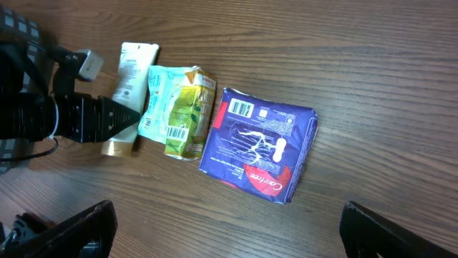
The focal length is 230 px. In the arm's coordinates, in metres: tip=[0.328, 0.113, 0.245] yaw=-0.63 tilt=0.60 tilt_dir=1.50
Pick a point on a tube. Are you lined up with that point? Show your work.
Tube: pixel (139, 53)
Spot straight below the gripper: (283, 168)
Error right in the image ≈ -0.261 m
Error up in the image ≈ 0.191 m
Image right, in the arm's axes = (cos(yaw), sin(yaw)) = (cos(-0.63), sin(-0.63)) = (0.808, -0.589)
Image up, in the arm's axes = (-sin(yaw), cos(yaw)) = (0.589, 0.808)
Move = error right × image right + error up × image up = -0.261 × (0.808, -0.589) + 0.191 × (0.589, 0.808) = (-0.098, 0.308) m
New position = tip + move = (0.328, 0.113) + (-0.098, 0.308) = (0.230, 0.421) m
Distance to move = √((-0.098)² + 0.308²) = 0.323 m
Lined up (within 0.02 m)? 0.323 ≥ 0.02, so no
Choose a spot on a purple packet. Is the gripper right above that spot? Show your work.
Purple packet: pixel (260, 140)
Spot straight below the gripper: (283, 168)
Error right in the image ≈ -0.029 m
Error up in the image ≈ 0.032 m
Image right, in the arm's axes = (cos(yaw), sin(yaw)) = (cos(-0.63), sin(-0.63)) = (0.808, -0.589)
Image up, in the arm's axes = (-sin(yaw), cos(yaw)) = (0.589, 0.808)
Move = error right × image right + error up × image up = -0.029 × (0.808, -0.589) + 0.032 × (0.589, 0.808) = (-0.005, 0.043) m
New position = tip + move = (0.328, 0.113) + (-0.005, 0.043) = (0.323, 0.156) m
Distance to move = √((-0.005)² + 0.043²) = 0.043 m
Lined up (within 0.02 m)? 0.043 ≥ 0.02, so no
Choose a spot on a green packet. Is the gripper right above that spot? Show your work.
Green packet: pixel (175, 119)
Spot straight below the gripper: (283, 168)
Error right in the image ≈ -0.157 m
Error up in the image ≈ 0.064 m
Image right, in the arm's axes = (cos(yaw), sin(yaw)) = (cos(-0.63), sin(-0.63)) = (0.808, -0.589)
Image up, in the arm's axes = (-sin(yaw), cos(yaw)) = (0.589, 0.808)
Move = error right × image right + error up × image up = -0.157 × (0.808, -0.589) + 0.064 × (0.589, 0.808) = (-0.089, 0.144) m
New position = tip + move = (0.328, 0.113) + (-0.089, 0.144) = (0.239, 0.257) m
Distance to move = √((-0.089)² + 0.144²) = 0.169 m
Lined up (within 0.02 m)? 0.169 ≥ 0.02, so no
